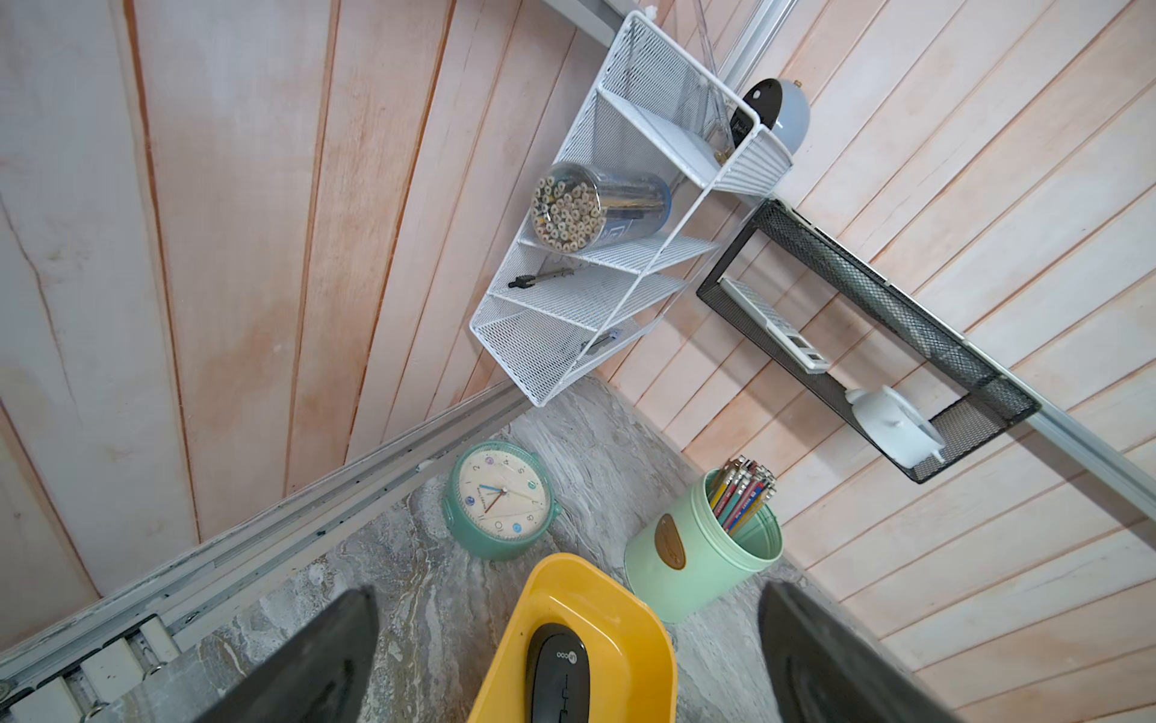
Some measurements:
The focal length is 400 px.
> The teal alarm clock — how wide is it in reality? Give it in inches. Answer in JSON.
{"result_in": 5.0}
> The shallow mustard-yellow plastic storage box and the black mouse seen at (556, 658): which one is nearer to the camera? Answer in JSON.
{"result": "black mouse"}
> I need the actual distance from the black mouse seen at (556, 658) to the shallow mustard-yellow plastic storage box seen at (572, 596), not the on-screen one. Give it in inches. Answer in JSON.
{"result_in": 2.7}
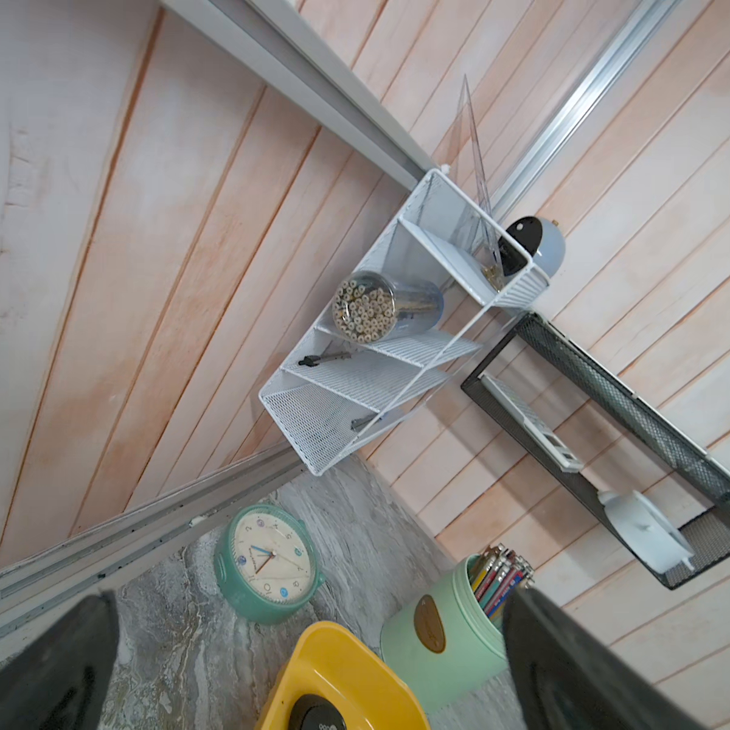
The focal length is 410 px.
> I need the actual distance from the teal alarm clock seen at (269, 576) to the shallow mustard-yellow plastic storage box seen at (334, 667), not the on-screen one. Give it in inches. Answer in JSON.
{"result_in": 4.3}
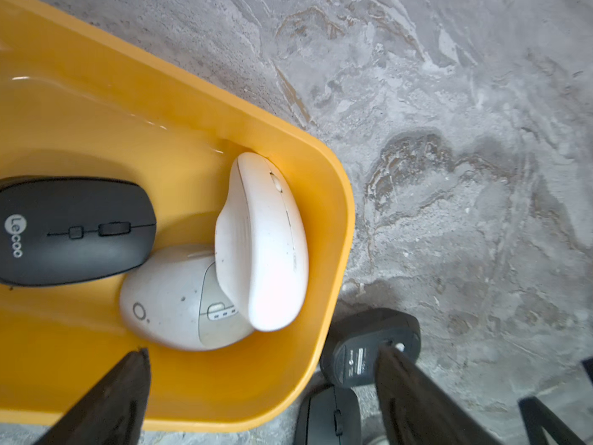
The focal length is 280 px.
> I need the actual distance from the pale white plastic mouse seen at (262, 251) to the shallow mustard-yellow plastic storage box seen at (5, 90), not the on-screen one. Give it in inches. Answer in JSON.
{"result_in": 6.9}
